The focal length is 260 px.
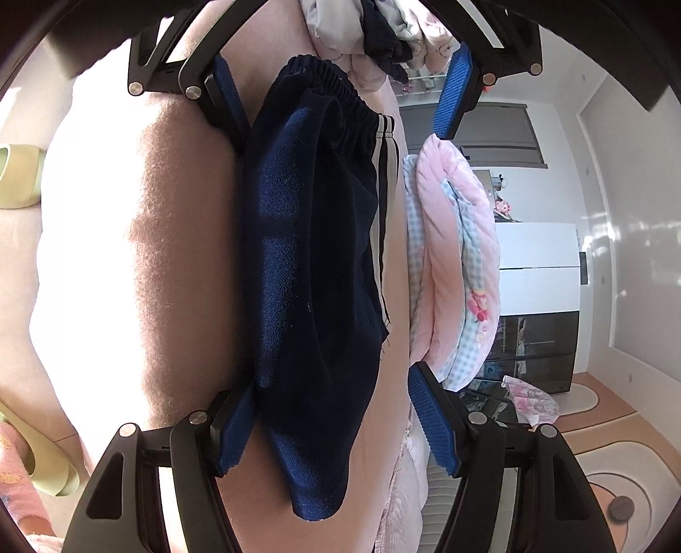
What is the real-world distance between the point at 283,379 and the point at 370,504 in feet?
1.26

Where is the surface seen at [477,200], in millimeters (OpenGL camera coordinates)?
(486, 336, -796)

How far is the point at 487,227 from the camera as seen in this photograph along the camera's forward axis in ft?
2.64

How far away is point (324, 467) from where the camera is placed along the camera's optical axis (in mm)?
106

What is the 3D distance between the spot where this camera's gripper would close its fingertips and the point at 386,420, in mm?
358

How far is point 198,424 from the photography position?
0.220 ft

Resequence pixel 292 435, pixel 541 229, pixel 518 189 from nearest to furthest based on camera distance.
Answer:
pixel 292 435 → pixel 541 229 → pixel 518 189

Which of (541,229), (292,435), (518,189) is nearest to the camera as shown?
(292,435)

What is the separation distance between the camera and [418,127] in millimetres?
2338

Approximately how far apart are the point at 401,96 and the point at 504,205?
5.087 ft

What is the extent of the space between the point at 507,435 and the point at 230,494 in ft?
0.37

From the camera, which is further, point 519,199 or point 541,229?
point 519,199

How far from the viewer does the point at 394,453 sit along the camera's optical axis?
543 millimetres

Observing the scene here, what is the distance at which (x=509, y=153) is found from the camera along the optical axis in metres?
2.07

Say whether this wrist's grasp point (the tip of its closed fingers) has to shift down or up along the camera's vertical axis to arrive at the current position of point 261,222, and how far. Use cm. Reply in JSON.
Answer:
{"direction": "up", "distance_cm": 6.4}

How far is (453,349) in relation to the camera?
0.79 m

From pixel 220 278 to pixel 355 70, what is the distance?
0.965ft

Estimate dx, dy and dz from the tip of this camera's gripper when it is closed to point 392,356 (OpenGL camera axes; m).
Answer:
(0.100, -0.082, -0.363)

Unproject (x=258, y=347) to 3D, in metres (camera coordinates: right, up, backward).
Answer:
(-0.032, -0.020, -0.097)

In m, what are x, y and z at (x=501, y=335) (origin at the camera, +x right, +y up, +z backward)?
(1.474, -0.368, -2.059)

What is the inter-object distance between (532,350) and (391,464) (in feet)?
7.35

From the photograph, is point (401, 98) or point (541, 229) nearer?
point (541, 229)

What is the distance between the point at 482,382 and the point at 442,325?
1765 mm

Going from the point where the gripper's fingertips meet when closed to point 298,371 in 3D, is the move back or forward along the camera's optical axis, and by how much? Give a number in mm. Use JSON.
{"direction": "back", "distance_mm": 28}

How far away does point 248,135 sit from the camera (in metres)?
0.10

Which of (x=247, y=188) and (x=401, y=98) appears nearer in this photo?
(x=247, y=188)

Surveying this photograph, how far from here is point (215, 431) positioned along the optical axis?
6.7 centimetres
